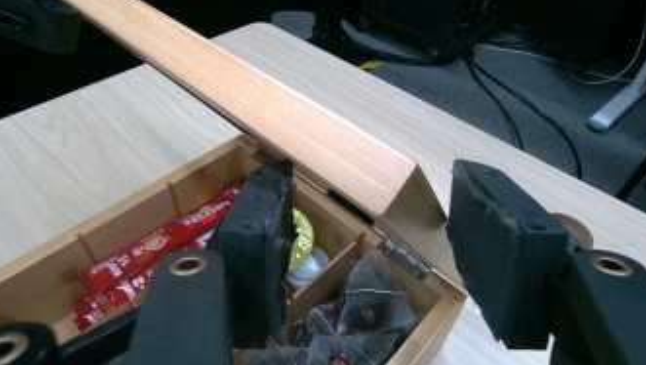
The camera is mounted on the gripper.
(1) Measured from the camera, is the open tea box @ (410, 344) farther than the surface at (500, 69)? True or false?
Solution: False
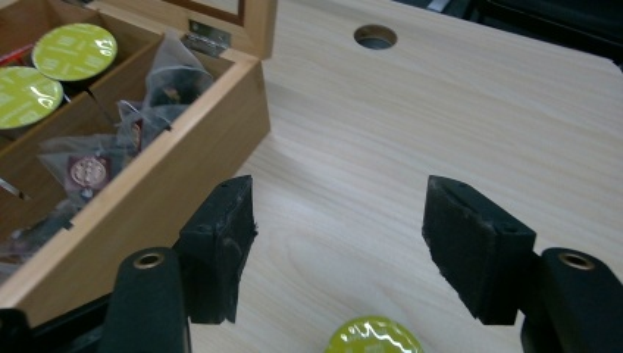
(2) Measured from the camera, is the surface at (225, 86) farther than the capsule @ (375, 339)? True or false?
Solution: True
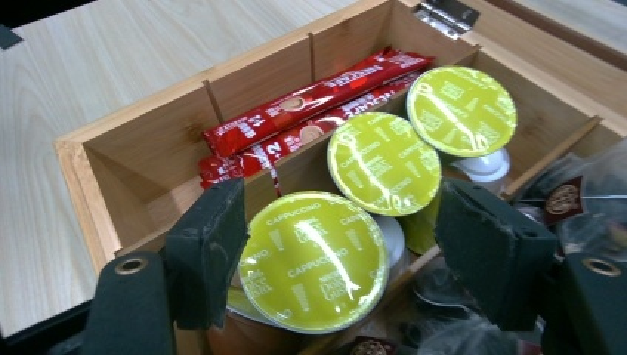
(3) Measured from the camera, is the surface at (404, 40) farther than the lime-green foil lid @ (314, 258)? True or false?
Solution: True
